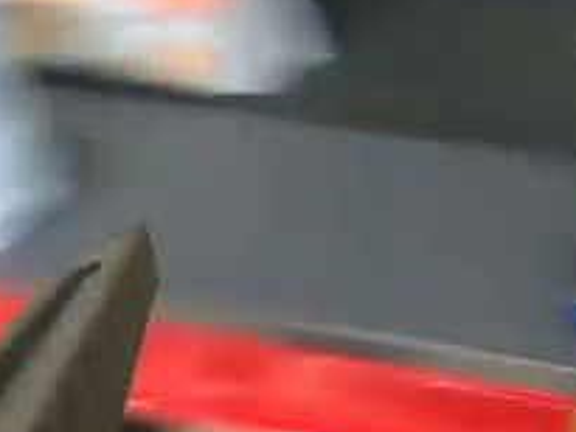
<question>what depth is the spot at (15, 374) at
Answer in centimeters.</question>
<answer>10.4 cm</answer>
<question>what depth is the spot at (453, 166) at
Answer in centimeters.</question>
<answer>43.4 cm</answer>
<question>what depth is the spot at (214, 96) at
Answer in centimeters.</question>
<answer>49.5 cm</answer>
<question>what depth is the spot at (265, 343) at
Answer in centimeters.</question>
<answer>35.6 cm</answer>
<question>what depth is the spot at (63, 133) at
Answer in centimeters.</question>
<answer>47.6 cm</answer>
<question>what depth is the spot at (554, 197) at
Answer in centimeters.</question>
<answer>40.9 cm</answer>
